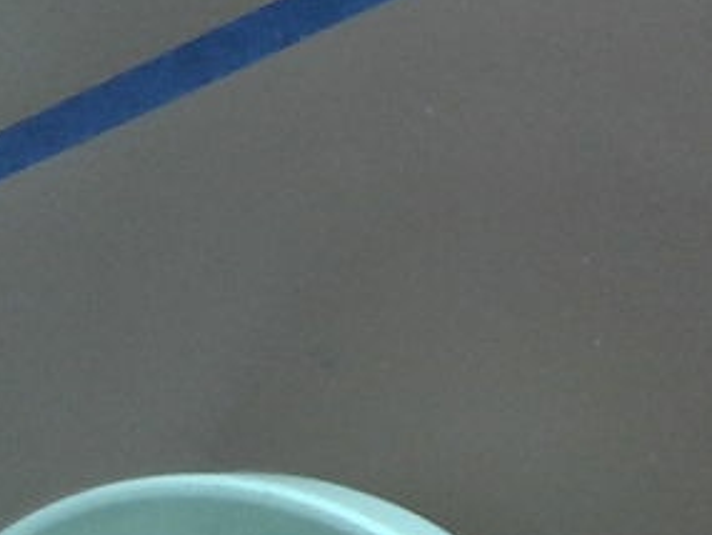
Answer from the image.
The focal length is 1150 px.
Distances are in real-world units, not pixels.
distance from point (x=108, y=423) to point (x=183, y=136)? 0.063m
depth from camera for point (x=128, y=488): 0.194m
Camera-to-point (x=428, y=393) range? 0.229m
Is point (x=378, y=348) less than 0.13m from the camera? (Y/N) N
